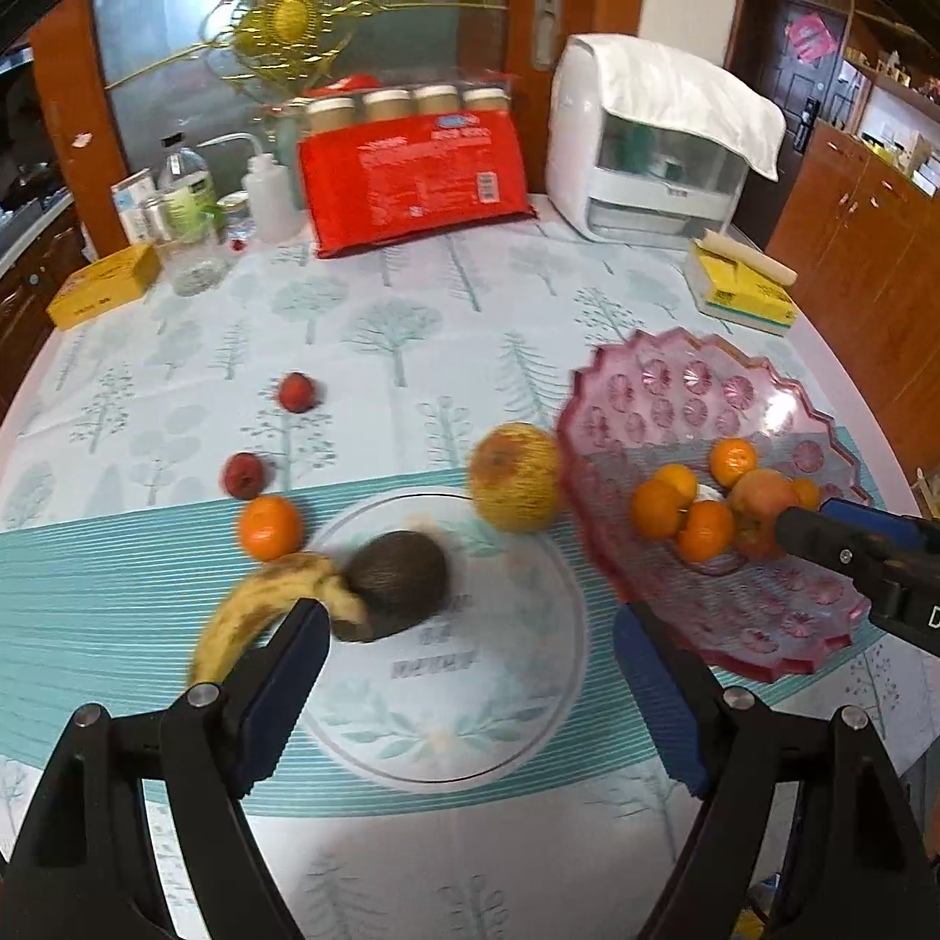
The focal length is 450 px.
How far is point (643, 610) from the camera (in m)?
0.105
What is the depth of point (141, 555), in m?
0.281
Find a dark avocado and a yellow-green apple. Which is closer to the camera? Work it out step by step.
Dark avocado: pixel (395, 582), depth ~ 23.6 cm
Yellow-green apple: pixel (515, 476), depth ~ 26.4 cm
Compare the depths: 23.6 < 26.4
Closer to the camera: dark avocado
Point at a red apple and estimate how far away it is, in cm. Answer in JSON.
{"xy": [762, 513], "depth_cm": 25.6}
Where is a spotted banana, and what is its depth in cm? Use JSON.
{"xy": [251, 621], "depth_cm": 23.8}
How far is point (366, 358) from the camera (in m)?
0.385
